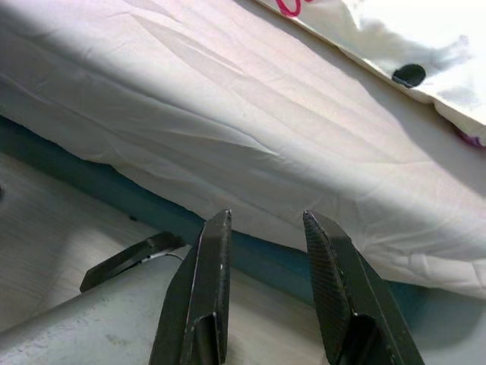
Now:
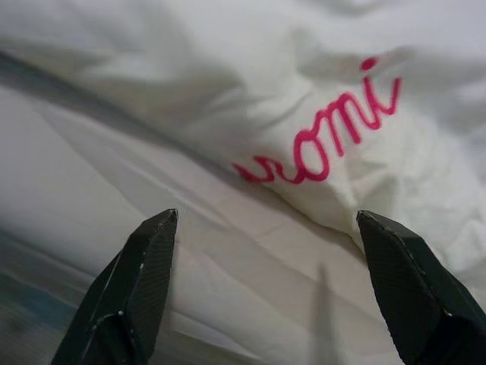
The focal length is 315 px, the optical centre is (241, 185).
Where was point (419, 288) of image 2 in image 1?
on the gripper
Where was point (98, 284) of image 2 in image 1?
on the gripper
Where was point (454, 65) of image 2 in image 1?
out of view
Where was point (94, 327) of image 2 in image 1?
on the gripper
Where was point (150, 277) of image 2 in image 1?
on the gripper
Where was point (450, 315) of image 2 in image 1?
on the gripper
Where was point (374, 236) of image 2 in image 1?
on the gripper
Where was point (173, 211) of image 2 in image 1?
on the gripper
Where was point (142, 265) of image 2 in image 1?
on the gripper
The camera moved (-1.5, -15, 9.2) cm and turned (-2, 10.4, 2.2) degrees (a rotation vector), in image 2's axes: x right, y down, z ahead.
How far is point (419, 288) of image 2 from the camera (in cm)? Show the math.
Same point in image 1: it moves with the camera, so can't triangulate
Depth ≈ 7.4 cm
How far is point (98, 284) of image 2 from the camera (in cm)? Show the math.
Same point in image 1: it moves with the camera, so can't triangulate
Depth ≈ 7.3 cm
